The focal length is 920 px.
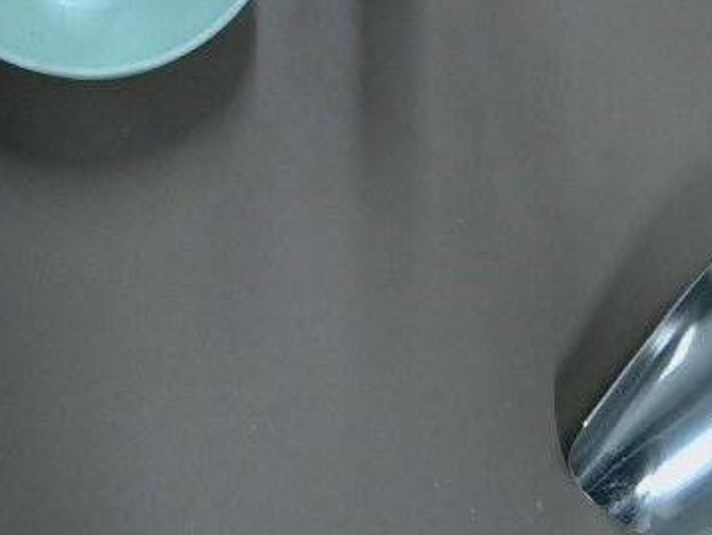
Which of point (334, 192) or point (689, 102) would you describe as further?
point (689, 102)

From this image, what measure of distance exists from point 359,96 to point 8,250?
0.15 metres

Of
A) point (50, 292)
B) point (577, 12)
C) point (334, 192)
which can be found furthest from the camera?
point (577, 12)

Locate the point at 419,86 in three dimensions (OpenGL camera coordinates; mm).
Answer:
(26, 74, -380)

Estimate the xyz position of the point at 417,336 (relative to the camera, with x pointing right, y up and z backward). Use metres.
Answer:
(0.025, -0.028, -0.377)

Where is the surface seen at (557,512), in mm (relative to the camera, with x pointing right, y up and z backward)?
(82, -100, -388)

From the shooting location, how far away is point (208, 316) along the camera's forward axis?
359 millimetres

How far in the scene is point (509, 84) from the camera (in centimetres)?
38.9

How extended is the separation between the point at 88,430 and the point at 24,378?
31 millimetres

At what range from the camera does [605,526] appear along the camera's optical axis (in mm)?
392

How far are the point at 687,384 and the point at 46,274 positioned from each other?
0.26m

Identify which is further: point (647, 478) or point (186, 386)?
point (647, 478)

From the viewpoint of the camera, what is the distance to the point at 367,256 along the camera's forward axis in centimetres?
37.3

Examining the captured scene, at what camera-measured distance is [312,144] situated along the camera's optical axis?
1.213ft

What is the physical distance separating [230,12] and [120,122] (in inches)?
2.91

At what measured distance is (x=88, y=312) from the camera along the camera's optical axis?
1.144 ft

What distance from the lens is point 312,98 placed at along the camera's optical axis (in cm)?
37.0

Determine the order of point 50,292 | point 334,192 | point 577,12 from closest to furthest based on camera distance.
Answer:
point 50,292
point 334,192
point 577,12

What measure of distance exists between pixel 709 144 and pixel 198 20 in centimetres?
22.6

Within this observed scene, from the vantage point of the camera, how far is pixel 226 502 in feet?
1.18

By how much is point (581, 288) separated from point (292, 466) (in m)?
0.14

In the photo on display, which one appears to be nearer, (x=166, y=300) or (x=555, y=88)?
(x=166, y=300)

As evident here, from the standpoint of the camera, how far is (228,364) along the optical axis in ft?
1.18
